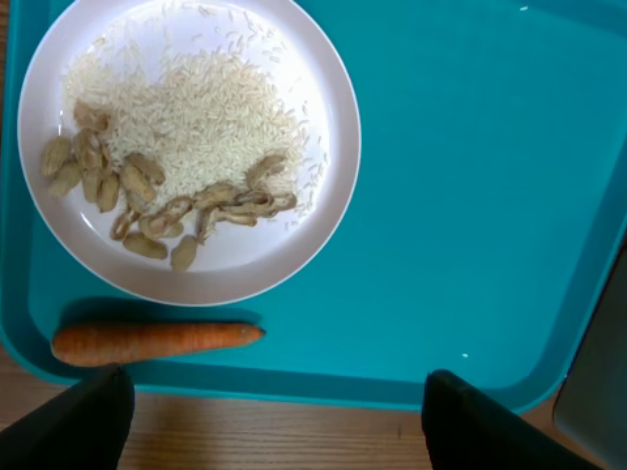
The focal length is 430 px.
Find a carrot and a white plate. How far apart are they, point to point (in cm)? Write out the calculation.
Carrot: at (90, 345), depth: about 25.2 cm
White plate: at (250, 259), depth: about 27.4 cm
Gap in the image plane: about 10.7 cm
Depth gap = 27.4 - 25.2 = 2.2 cm
Total distance = sqrt(gap in the image plane^2 + depth gap^2) = sqrt(10.7^2 + 2.2^2) = 10.9 cm
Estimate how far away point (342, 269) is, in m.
0.292
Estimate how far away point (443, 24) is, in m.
0.259
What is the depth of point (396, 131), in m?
0.272
